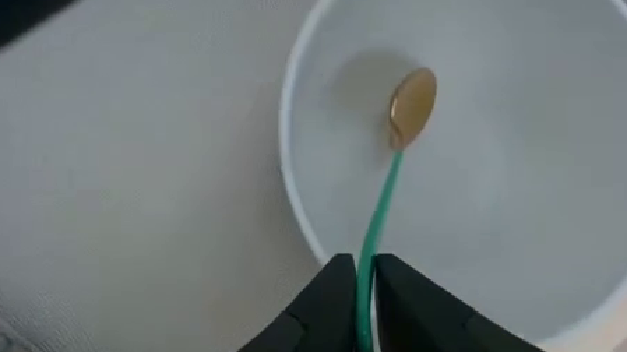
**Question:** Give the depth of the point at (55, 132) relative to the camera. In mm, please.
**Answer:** 200 mm

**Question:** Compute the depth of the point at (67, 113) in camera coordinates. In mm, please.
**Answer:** 201 mm

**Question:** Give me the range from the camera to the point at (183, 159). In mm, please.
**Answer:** 209 mm

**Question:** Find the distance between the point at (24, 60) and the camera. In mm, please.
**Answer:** 200 mm

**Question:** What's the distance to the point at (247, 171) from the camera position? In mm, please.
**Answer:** 214 mm

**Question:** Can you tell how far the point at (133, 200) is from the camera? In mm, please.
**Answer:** 204 mm

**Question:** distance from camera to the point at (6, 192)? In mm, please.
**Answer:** 195 mm

